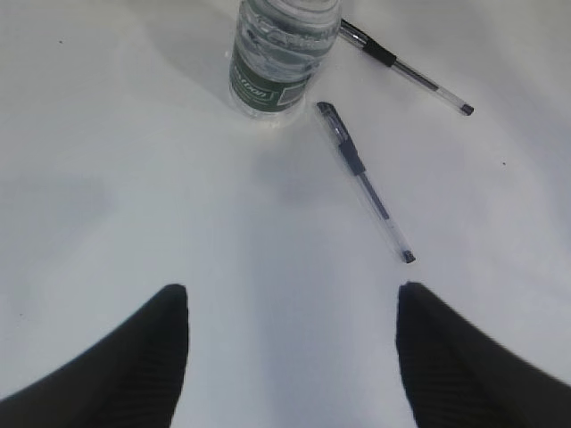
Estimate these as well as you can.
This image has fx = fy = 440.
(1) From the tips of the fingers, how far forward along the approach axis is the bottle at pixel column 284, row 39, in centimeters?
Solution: 15.5 cm.
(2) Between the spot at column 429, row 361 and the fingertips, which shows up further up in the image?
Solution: The fingertips.
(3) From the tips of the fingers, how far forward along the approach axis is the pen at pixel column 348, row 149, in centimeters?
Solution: 25.0 cm.
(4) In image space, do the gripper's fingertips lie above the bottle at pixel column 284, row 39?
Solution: No.
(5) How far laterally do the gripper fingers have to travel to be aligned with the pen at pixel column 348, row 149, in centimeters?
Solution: Right by 4.7 cm.
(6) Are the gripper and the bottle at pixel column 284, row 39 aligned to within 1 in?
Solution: No.
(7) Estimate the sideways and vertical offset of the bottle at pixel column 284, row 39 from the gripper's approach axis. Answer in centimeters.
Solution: Left by 0.4 cm, up by 6.8 cm.
